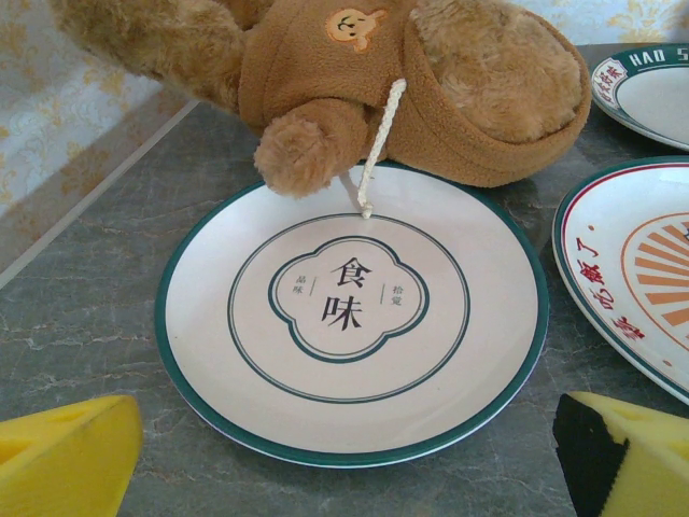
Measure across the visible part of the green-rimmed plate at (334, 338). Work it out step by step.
Real span ≈ 17.2 cm
Edges: (162, 352), (545, 285)
Apparent span = √((545 − 162)² + (352 − 285)²) = 389 px
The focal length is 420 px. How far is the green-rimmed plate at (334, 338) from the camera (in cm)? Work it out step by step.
Depth = focal length × real span ÷ apparent span = 420 × 17.2 ÷ 389 = 18.6 cm
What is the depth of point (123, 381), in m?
0.189
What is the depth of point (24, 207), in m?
0.318
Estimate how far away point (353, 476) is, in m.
0.155
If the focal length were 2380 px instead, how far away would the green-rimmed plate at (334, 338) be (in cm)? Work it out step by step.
Depth = focal length × real span ÷ apparent span = 2380 × 17.2 ÷ 389 = 105.2 cm
